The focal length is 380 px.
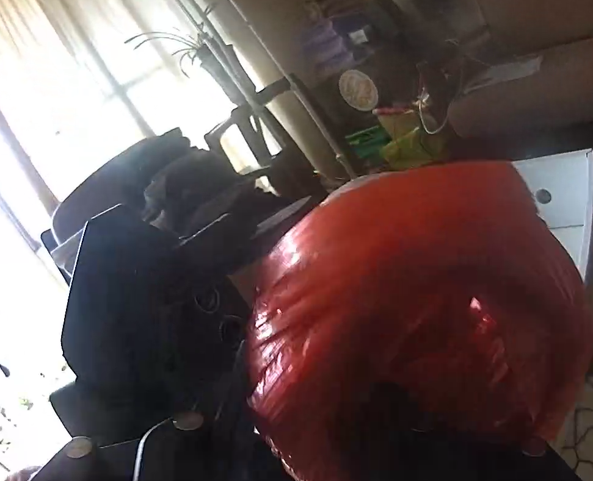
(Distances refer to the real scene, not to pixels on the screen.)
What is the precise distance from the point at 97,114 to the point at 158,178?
0.682m

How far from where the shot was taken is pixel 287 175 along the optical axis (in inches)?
44.06

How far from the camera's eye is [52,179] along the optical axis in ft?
4.592

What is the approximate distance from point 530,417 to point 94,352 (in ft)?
0.470

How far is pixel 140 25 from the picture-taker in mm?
1427

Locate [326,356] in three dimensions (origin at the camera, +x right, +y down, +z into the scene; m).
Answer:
(0.006, 0.025, 0.079)

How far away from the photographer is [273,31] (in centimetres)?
182.6

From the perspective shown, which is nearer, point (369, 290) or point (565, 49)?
point (369, 290)

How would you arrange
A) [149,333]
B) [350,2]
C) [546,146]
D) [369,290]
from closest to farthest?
[369,290]
[149,333]
[546,146]
[350,2]

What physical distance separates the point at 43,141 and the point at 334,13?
1.614 meters

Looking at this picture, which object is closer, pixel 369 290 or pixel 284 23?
pixel 369 290

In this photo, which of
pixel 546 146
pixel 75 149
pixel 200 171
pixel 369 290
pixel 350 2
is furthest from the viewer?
pixel 350 2

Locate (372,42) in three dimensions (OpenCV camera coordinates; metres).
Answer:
(0.382, -1.014, 1.707)

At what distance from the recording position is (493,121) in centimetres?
100.4

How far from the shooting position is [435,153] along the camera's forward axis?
4.527 ft

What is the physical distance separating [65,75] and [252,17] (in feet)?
3.325

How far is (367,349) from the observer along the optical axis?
0.261 ft

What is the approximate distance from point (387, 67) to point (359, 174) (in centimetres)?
66.7

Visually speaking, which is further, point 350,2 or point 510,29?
point 350,2

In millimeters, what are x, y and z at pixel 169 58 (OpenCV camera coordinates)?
(-569, -816, 1475)

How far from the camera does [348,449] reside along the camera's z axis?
79 mm

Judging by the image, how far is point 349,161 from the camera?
4.907 ft

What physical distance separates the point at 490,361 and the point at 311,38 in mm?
2136
